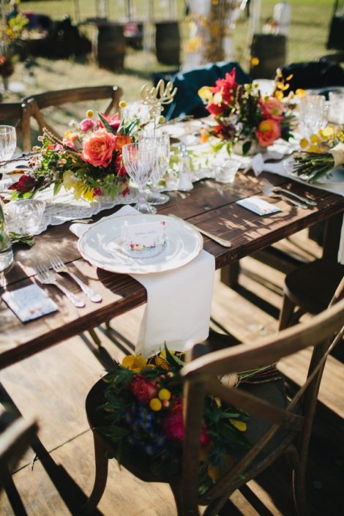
Q1. Please, the length of the white dinner plate at (136, 263)? I need it in feet.
A1. 0.9 feet.

Q2. Could you figure out which of the menu card at (29, 302) and the clear drinking glass at (159, 162) is farther away?
A2. The clear drinking glass.

Q3. How long would the clear drinking glass at (159, 162) be if I held it up to a ruler? I need it in feet.
A3. 0.6 feet.

Q4. Check whether the width of the white cloth napkin at (173, 302) is under 1 foot. Reply YES or NO.
A4. YES.

Q5. How far apart are the white cloth napkin at (173, 302) and the clear drinking glass at (159, 162) in real space, point to point? I need it in feet.
A5. 1.3 feet.

Q6. 0.1 feet wide hole, the menu card at (29, 302) pass or not
Reply YES or NO.
A6. NO.

